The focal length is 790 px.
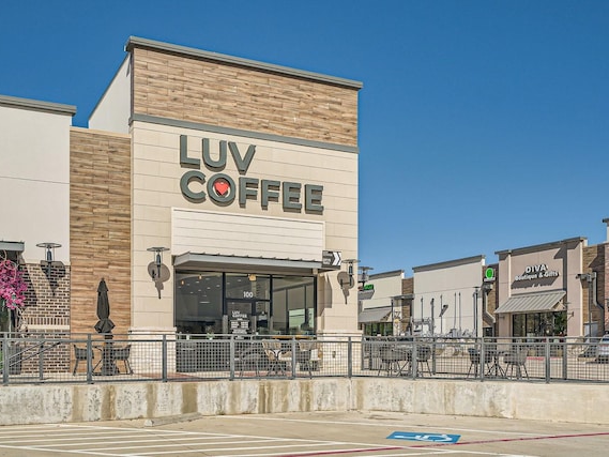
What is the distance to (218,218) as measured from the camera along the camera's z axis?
936 inches

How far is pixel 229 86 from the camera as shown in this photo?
961 inches

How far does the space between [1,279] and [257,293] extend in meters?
7.71

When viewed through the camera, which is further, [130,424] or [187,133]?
[187,133]

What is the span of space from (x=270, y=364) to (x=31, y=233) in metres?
7.81

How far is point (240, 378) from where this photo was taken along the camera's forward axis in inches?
706

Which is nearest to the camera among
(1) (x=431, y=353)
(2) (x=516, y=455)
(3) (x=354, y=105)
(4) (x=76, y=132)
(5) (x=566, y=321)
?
(2) (x=516, y=455)

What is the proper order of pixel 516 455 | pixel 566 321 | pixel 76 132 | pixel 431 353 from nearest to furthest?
pixel 516 455, pixel 431 353, pixel 76 132, pixel 566 321

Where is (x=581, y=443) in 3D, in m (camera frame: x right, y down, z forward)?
(4.99, 3.87, 14.22)

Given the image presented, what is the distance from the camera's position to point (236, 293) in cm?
2443

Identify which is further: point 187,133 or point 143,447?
point 187,133

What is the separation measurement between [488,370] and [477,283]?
120 ft

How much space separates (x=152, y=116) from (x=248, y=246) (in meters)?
4.84

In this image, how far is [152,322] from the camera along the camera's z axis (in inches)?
883

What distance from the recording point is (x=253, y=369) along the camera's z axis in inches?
719

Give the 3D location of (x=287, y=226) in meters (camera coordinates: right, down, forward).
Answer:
(-0.54, -0.07, 24.76)

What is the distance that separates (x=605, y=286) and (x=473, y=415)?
27.9 m

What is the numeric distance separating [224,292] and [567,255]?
28.2m

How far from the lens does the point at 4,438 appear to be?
13616 mm

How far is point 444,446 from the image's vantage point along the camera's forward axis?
13426mm

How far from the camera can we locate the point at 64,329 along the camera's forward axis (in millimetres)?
21391

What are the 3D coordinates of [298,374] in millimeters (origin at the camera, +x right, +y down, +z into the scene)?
(-153, 3450, 18687)
